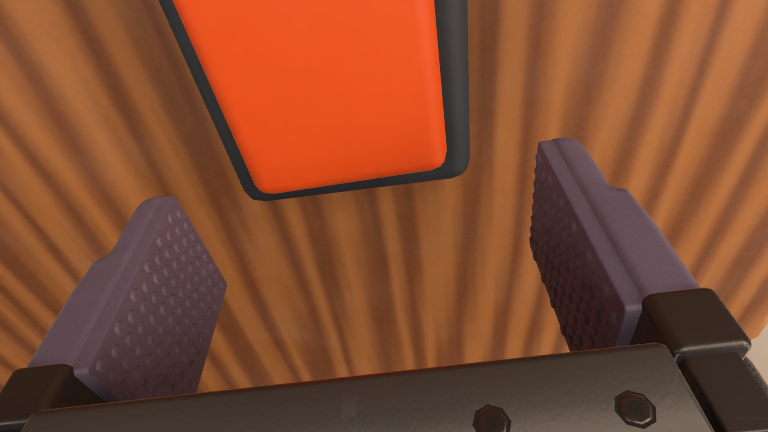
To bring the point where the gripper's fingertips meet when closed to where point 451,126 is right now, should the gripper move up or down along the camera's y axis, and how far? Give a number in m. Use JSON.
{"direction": "up", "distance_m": 0.032}

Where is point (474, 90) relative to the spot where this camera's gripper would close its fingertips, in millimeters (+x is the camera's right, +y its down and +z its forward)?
(45, -55, 67)

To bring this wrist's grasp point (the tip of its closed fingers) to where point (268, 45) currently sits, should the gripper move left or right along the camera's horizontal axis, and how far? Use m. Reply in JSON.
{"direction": "left", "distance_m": 0.026}

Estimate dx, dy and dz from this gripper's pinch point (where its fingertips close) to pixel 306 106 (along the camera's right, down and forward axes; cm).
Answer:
(-1.7, -3.4, 0.6)

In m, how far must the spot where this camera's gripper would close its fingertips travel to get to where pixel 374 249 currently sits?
0.133

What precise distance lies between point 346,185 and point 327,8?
7.0 cm

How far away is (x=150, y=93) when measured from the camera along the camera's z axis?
0.196 meters

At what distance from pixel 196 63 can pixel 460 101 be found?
0.277ft

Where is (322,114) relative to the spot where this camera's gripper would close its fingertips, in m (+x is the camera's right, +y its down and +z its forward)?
(-0.013, -0.032, 0.008)

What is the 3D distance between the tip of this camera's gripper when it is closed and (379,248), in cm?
13.3

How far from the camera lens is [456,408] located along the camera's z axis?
6.1 cm

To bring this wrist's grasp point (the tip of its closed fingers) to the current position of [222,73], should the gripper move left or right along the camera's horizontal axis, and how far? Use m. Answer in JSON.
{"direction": "left", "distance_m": 0.040}

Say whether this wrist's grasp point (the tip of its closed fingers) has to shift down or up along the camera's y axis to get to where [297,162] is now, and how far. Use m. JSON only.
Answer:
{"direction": "up", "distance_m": 0.019}

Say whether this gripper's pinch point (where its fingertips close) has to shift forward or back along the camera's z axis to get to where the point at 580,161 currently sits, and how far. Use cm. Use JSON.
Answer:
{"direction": "back", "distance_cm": 2.6}

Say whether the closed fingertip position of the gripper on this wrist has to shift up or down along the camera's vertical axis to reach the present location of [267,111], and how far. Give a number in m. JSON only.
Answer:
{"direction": "up", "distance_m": 0.033}

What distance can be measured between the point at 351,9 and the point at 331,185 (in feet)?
0.230

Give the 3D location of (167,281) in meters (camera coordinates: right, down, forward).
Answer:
(-0.053, 0.016, 0.113)

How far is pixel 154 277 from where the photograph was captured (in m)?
0.108

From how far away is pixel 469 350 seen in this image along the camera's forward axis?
33.8 cm

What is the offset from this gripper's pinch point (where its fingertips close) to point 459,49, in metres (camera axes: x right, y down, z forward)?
(0.029, -0.053, 0.010)
